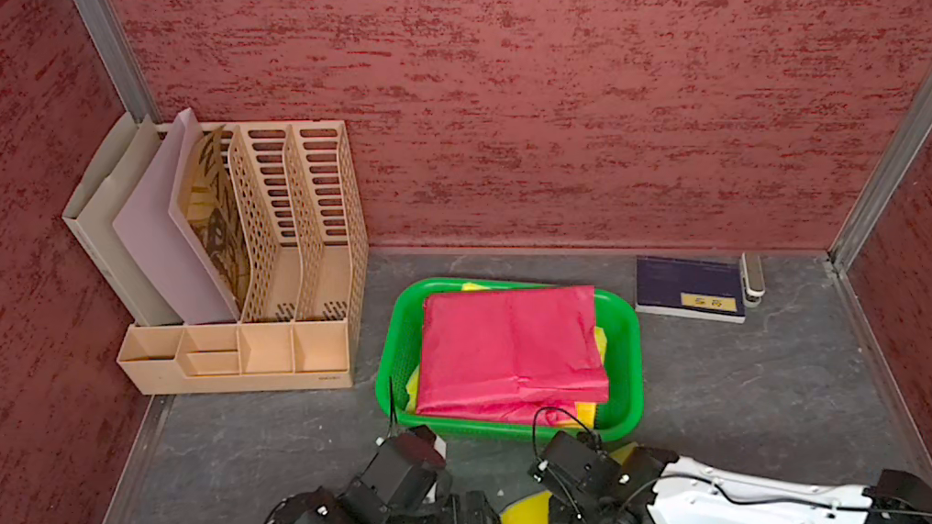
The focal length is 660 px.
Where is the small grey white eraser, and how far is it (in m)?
(749, 295), 1.143 m
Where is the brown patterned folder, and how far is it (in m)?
(213, 204), 1.014 m
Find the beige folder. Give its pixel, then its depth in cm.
(91, 215), 85.5 cm
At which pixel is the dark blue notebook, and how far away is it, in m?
(682, 289), 1.160 m
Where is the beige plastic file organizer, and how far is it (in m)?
(294, 329), 1.005 m
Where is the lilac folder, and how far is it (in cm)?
(155, 228), 91.9 cm
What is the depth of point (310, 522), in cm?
58.1
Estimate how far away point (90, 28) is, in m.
0.908
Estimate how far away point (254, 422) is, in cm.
101.1
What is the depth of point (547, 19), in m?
0.920
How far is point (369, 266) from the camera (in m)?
1.207
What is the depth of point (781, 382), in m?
1.065
